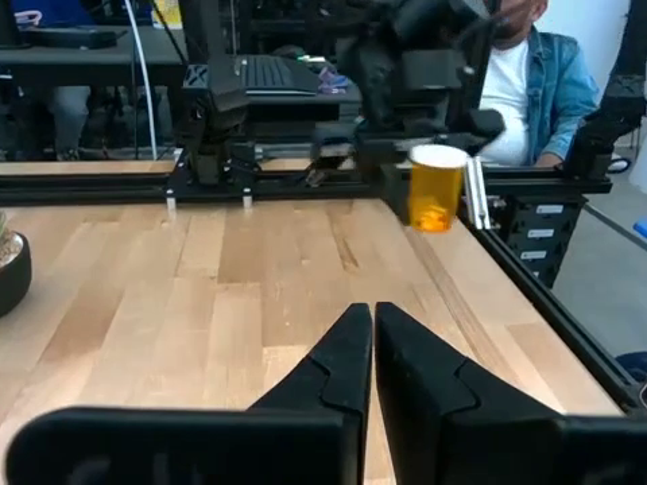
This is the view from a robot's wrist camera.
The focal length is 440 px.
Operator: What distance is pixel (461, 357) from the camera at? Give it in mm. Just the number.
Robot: 75
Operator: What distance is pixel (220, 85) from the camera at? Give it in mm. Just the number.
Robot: 553
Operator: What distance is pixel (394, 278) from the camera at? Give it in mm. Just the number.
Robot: 486
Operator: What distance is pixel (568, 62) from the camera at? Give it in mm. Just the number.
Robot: 1298
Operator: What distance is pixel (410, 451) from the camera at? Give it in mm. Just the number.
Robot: 74
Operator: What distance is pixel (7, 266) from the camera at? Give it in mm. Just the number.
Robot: 379
